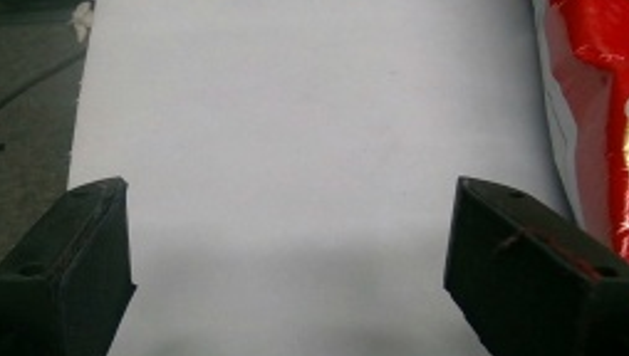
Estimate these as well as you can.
Q: What's the range from the camera to the point at (x=154, y=226)? I need it in m.
A: 0.137
Q: Is the point at (x=578, y=191) at less than 0.3 metres from the camera? Write 1 for yes and 0 for no.
A: 1
Q: What's the camera-distance offset of the point at (x=11, y=75) beyond the point at (x=169, y=124)? I need it in m.
A: 0.910
Q: Please tell me the depth of the point at (x=350, y=132) as seen from the camera. I need it in m.
A: 0.158
Q: Estimate how far from the lens the point at (x=58, y=63) is. I need it in m.
A: 1.090
Q: how far away is the point at (x=191, y=211) from the camera in this shot
I need it in m.
A: 0.140
Q: Distance from the point at (x=11, y=75) to the point at (x=58, y=63)? I need it in m.
A: 0.103
